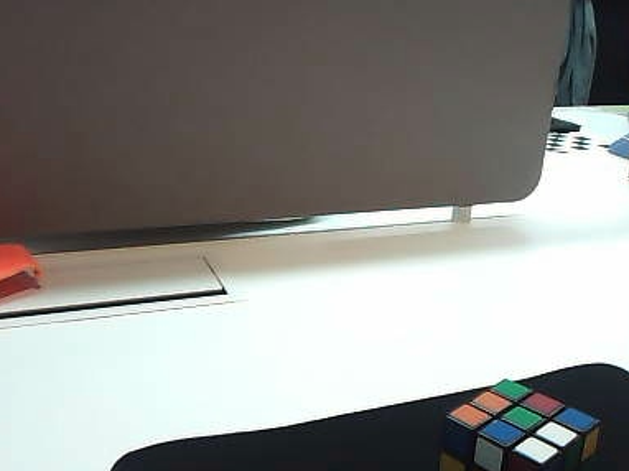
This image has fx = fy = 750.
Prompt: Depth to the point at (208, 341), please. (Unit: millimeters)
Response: 561 millimeters or so.

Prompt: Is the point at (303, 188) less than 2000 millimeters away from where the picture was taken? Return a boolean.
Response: true

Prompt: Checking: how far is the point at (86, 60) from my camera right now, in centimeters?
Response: Maybe 65.5 centimeters.

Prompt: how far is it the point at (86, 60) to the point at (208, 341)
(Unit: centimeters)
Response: Roughly 27.1 centimeters in a straight line.

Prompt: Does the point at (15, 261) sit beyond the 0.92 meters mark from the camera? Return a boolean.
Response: false

